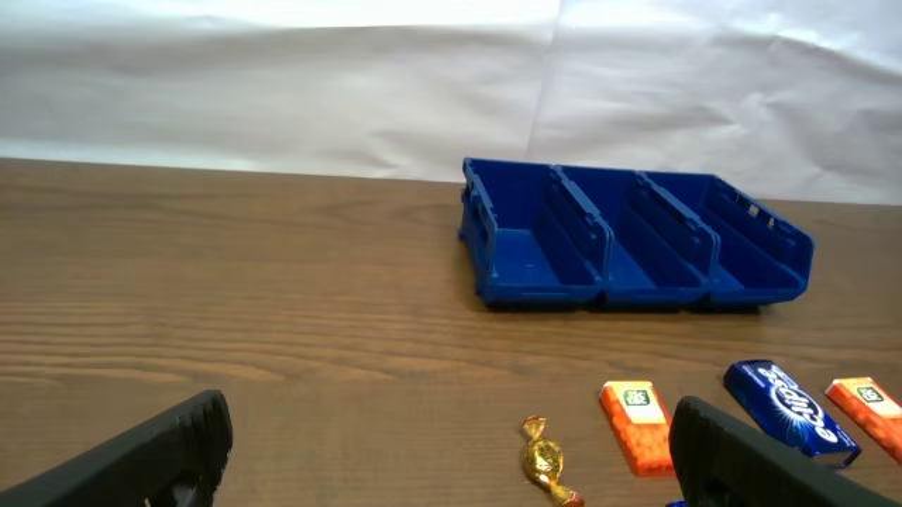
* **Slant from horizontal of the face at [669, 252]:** 86 deg
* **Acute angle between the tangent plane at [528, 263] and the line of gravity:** 89 deg
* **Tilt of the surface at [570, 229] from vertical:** 1 deg
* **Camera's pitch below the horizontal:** 32 deg
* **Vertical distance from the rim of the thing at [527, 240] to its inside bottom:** 3.1 inches
